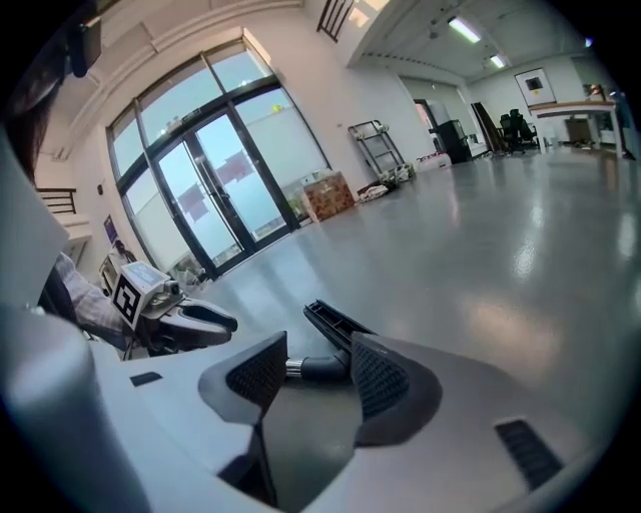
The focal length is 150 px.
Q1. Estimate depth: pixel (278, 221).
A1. The depth is 91.5 inches.

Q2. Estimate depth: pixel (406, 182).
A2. The depth is 68.8 inches.

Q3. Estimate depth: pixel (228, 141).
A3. The depth is 70.5 inches.

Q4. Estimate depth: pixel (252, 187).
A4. The depth is 82.0 inches.

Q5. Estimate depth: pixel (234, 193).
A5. The depth is 79.9 inches.

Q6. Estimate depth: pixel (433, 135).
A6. The depth is 92.2 inches.

